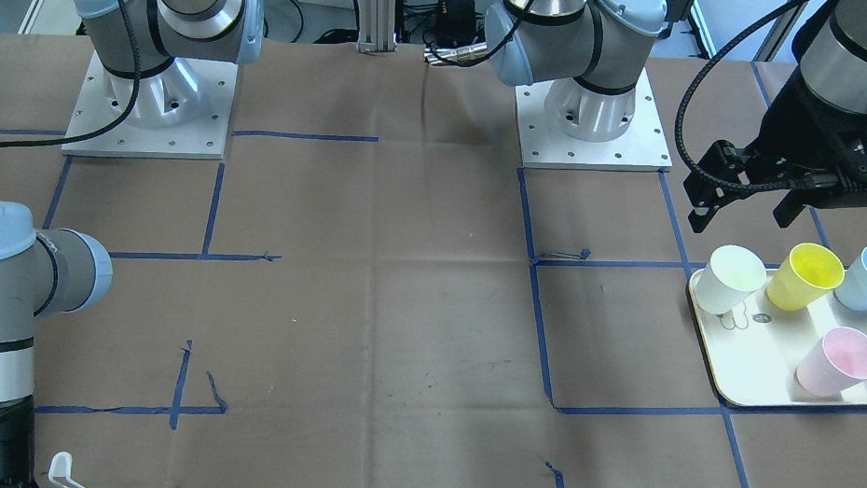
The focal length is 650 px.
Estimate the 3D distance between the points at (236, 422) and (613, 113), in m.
0.762
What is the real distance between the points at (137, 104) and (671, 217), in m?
0.876
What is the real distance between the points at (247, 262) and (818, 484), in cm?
82.9
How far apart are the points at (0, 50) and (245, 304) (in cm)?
71.1
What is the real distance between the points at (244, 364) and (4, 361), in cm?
40.5
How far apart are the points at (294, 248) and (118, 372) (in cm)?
29.7
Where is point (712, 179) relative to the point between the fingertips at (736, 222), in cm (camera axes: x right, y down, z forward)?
-6.2, -2.5, -8.4
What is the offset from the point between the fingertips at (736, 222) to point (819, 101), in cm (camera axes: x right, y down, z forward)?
-1.4, -6.9, -15.8
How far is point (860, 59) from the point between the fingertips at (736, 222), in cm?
21.3
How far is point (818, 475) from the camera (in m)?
0.839
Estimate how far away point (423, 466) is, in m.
0.821
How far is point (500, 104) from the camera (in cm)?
113.9
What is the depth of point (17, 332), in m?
0.492
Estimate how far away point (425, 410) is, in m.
0.858
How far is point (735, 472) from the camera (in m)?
0.833
